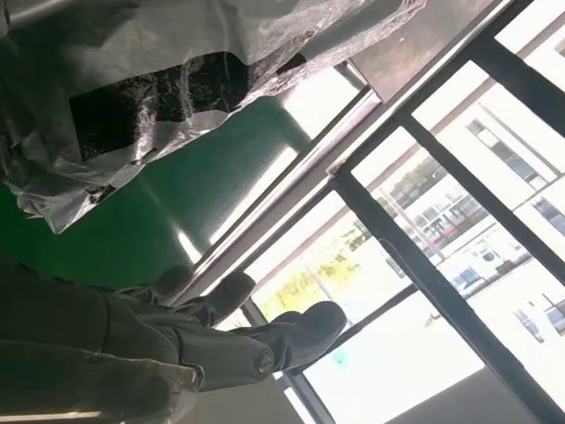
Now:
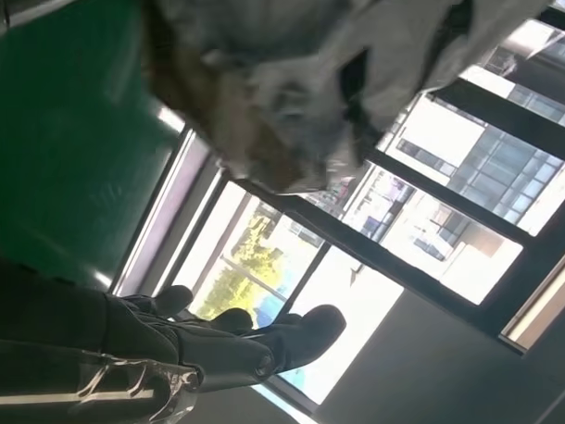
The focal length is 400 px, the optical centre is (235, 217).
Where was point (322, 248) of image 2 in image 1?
[409, 288]
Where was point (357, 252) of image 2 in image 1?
[440, 302]
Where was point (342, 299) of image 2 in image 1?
[409, 341]
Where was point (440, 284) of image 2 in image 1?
[525, 371]
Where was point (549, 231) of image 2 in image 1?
out of view
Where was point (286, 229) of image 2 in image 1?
[375, 249]
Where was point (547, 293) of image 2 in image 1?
out of view
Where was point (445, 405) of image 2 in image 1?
out of view
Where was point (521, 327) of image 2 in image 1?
out of view
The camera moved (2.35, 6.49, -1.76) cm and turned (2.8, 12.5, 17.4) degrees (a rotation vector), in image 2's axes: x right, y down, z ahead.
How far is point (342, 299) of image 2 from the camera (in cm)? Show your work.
Match in image 1: (409, 341)
Lens distortion: small
With the camera's turn undone = (409, 341) rotated by (-2.8, -12.5, -17.4) degrees = (345, 310)
Parallax in y = 310 - 299 = 11 px
Pixels from centre = 310 - 217 = 93 px
Depth = (focal length * move down - pixels from centre * move ahead) / parallax = (400 * 6.49 - 93 * (-1.76)) / 11 = (2596 - (-163.68)) / 11 = 2759.68 / 11 = 250.9 cm
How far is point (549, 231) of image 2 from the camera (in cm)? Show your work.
Match in image 1: out of view, so can't triangulate
Estimated depth ≈ 209.6 cm
